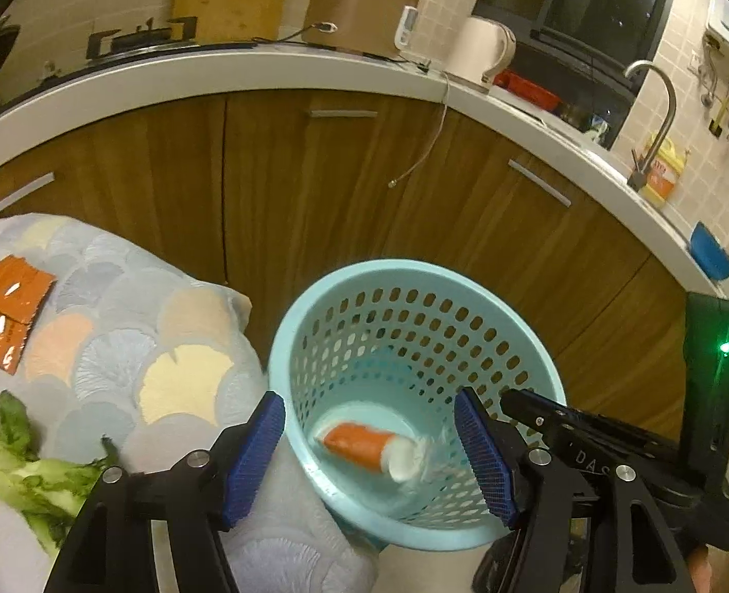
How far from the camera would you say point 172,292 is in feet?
0.560

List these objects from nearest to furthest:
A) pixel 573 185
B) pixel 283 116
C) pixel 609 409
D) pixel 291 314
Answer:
pixel 291 314 < pixel 283 116 < pixel 573 185 < pixel 609 409

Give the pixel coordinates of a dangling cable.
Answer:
(424, 156)

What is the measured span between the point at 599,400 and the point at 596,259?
33.2cm

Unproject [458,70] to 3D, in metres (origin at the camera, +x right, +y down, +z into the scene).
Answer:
(0.268, -0.665, 0.724)

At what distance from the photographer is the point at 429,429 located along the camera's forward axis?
0.432 metres

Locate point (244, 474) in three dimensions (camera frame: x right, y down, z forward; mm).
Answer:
(-34, 49, 73)

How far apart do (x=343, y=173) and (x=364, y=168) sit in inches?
2.12

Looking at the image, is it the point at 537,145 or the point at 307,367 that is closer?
the point at 307,367

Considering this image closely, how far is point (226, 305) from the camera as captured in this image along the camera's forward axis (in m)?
0.193

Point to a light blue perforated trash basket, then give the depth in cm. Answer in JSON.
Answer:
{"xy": [319, 310], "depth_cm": 27.7}

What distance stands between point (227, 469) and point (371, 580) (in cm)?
10.5

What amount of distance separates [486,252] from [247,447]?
663 mm

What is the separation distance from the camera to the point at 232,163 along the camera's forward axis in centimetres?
39.2

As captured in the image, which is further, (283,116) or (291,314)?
(283,116)

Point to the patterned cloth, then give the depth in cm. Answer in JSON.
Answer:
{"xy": [165, 346], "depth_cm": 14.6}

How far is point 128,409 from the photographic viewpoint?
116 mm

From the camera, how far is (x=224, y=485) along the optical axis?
0.064 m

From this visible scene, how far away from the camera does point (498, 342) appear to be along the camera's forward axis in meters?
0.330

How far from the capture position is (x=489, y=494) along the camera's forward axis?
0.236 ft
